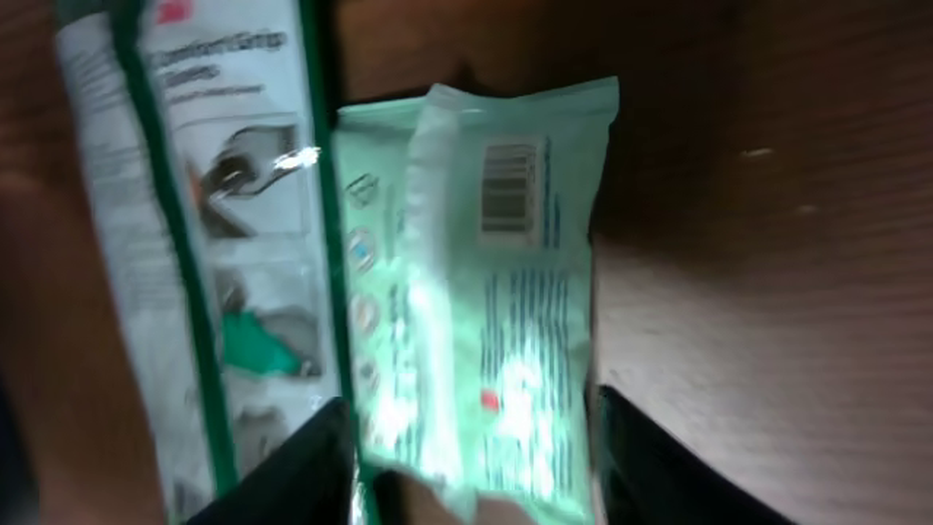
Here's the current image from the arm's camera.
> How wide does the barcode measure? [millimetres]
14 mm.
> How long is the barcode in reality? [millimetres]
24 mm.
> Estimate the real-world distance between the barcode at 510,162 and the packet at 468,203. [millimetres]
15 mm.
